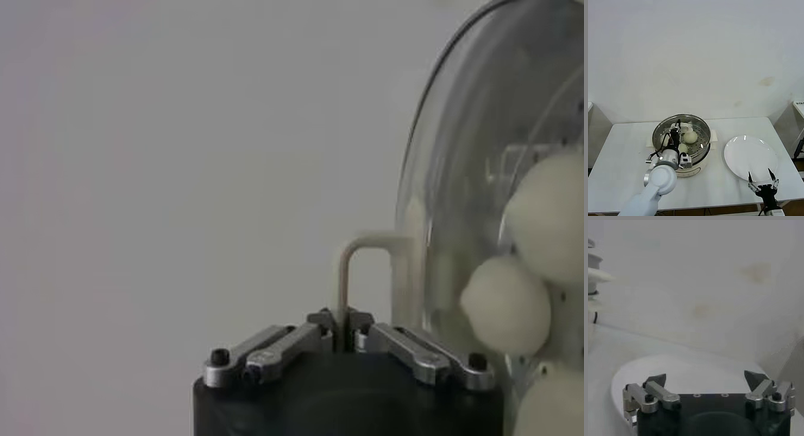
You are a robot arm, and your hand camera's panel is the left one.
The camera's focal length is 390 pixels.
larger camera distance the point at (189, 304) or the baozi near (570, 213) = point at (189, 304)
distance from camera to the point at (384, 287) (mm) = 506
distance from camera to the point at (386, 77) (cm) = 50.9
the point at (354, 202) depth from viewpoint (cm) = 50.7
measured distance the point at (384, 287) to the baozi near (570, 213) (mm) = 333
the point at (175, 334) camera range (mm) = 520
